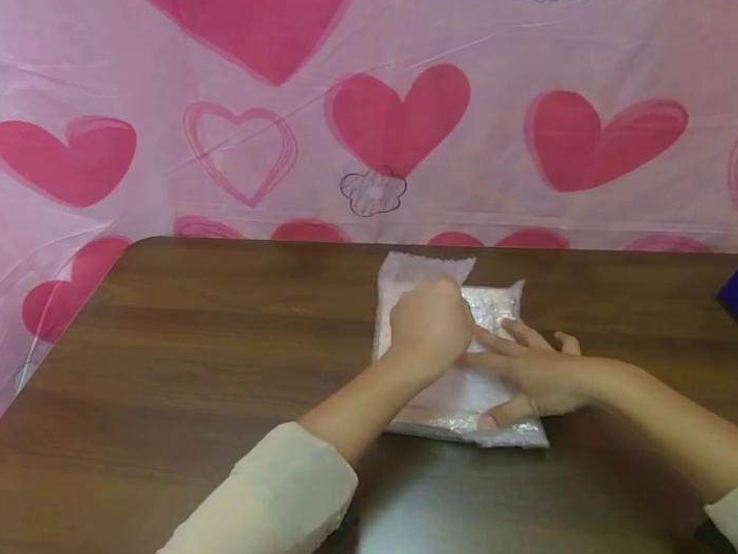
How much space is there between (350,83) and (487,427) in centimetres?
40.0

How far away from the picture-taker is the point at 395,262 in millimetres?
574

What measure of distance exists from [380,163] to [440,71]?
0.437 feet

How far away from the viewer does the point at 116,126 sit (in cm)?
54.1

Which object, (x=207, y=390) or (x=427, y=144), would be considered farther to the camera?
(x=427, y=144)

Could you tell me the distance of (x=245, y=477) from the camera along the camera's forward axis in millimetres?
311

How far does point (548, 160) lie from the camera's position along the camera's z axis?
56.3cm

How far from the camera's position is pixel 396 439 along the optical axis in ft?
1.546

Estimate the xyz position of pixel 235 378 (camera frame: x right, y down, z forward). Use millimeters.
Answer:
(-144, 121, 521)

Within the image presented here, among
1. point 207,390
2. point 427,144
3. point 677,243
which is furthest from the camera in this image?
point 677,243

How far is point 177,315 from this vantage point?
588 millimetres

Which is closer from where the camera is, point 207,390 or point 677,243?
point 207,390

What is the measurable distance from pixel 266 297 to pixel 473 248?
0.296 m

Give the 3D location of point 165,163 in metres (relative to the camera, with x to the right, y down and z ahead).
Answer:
(-0.268, -0.165, 0.610)

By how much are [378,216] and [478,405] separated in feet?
0.979

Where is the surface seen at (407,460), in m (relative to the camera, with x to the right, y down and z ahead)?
(0.034, 0.186, 0.463)

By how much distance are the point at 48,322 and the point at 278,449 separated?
1.562 feet

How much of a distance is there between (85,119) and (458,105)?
1.384ft

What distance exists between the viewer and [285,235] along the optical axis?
2.274 ft

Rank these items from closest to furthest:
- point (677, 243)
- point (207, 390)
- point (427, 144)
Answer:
point (207, 390), point (427, 144), point (677, 243)

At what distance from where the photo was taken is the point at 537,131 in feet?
1.773

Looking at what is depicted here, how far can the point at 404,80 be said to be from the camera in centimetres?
50.0
